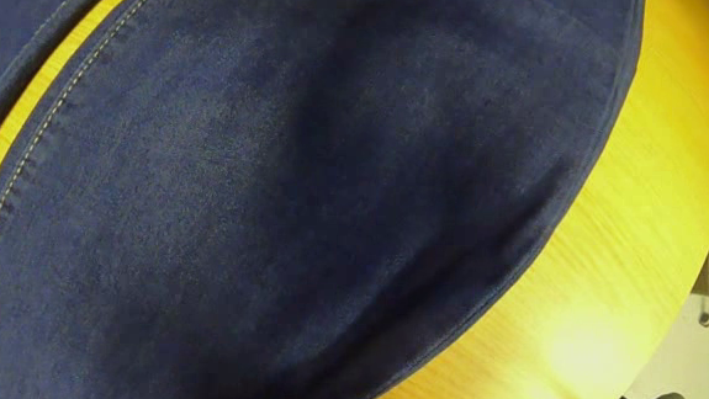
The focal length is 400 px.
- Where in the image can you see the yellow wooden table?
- (618, 304)
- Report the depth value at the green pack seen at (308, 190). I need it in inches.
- green pack not visible
